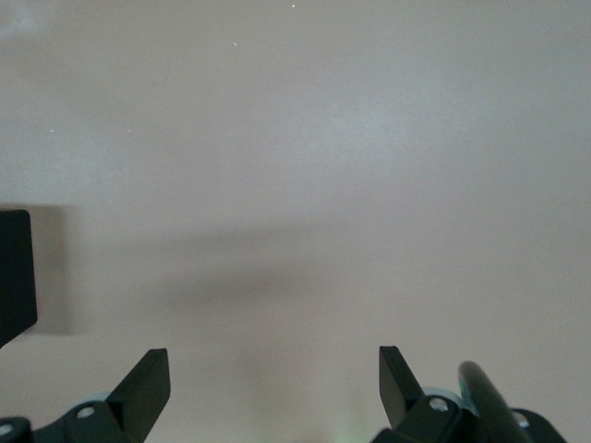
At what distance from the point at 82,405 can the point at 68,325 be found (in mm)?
704

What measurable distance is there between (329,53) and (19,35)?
532 mm

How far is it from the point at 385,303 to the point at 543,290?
0.927 feet

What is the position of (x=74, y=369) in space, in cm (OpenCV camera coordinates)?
(-44.2, 29.0, 69.9)

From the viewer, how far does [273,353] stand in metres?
0.676

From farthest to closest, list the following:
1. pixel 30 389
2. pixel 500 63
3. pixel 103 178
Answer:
pixel 30 389 > pixel 103 178 > pixel 500 63

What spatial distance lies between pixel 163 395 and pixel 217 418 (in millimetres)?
642

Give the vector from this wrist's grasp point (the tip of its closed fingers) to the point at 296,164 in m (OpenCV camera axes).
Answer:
(0.009, -0.161, 0.459)

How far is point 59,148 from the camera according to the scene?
0.636m

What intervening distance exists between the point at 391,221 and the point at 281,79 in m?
0.308

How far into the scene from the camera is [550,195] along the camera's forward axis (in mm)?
611

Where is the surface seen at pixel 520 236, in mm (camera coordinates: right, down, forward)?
(391, 24, 623)

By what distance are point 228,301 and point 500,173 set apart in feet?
1.745

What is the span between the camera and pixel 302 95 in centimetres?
60.5

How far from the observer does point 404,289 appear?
2.121 feet

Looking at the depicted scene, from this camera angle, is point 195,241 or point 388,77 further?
point 195,241

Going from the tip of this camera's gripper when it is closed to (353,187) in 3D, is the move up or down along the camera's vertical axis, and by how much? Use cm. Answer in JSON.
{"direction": "up", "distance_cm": 12.1}

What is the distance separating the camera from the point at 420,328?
0.656m

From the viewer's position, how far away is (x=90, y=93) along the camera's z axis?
620 millimetres

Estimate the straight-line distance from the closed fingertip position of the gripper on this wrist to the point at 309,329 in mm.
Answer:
522

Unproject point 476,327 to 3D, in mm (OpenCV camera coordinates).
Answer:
(327, 191, 651)

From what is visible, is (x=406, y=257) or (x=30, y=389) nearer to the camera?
(x=406, y=257)

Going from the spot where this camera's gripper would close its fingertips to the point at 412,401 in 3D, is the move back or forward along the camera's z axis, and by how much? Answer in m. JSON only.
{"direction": "back", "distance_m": 0.047}

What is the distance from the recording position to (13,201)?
65.2 centimetres

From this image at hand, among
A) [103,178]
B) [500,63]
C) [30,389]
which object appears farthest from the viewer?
[30,389]

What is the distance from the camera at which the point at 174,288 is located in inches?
26.20
